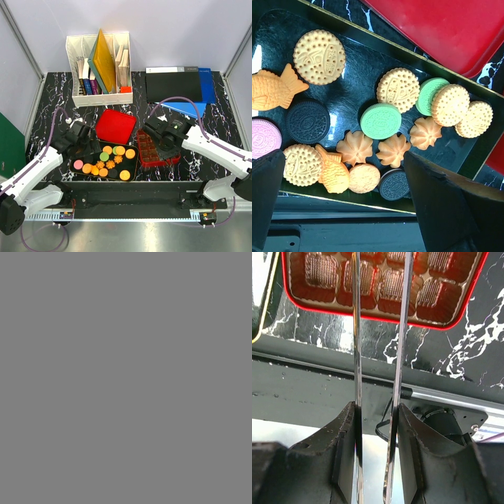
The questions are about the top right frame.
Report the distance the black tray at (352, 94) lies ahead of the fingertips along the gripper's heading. 0.084 meters
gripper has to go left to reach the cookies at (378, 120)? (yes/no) No
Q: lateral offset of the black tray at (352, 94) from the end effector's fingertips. Right: 0.006 meters
